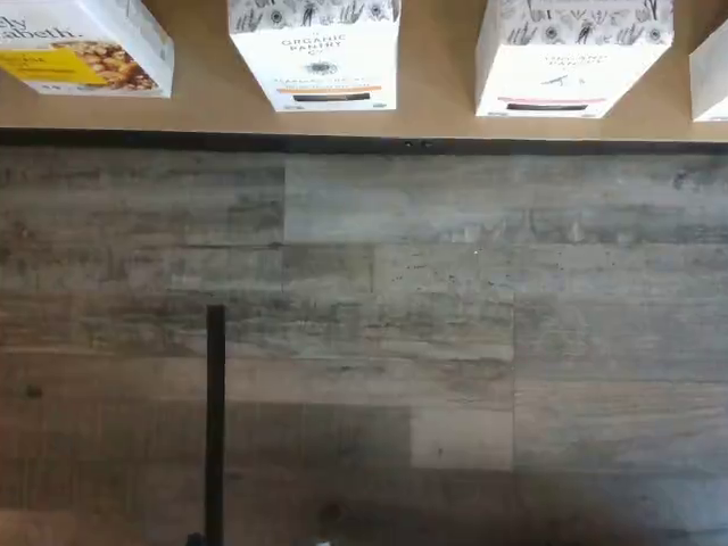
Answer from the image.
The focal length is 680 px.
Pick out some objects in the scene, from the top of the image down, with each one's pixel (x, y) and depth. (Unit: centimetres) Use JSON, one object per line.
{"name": "white tea box", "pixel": [115, 48], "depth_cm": 56.4}
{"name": "white tea box", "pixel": [304, 55], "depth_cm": 53.4}
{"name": "white tea box", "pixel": [536, 58], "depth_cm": 51.1}

